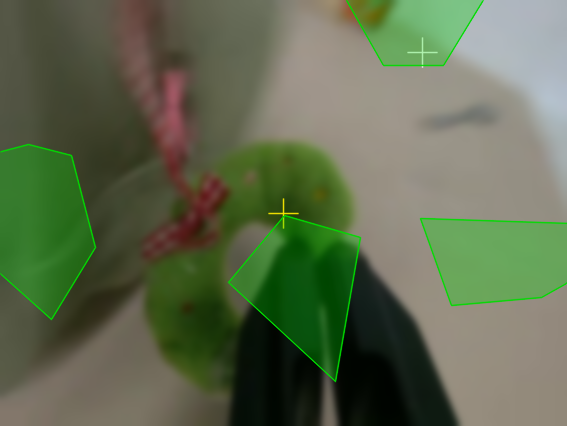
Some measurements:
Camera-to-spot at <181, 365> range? 9.4cm
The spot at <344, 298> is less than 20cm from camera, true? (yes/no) yes
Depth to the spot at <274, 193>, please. 10.0cm
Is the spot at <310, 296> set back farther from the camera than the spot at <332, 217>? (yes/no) no
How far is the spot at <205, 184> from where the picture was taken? 9.7cm
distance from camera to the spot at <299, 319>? 6.5cm
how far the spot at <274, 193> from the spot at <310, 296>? 3.8cm
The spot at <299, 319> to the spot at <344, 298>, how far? 1.1cm
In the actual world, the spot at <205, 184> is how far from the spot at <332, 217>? 3.6cm
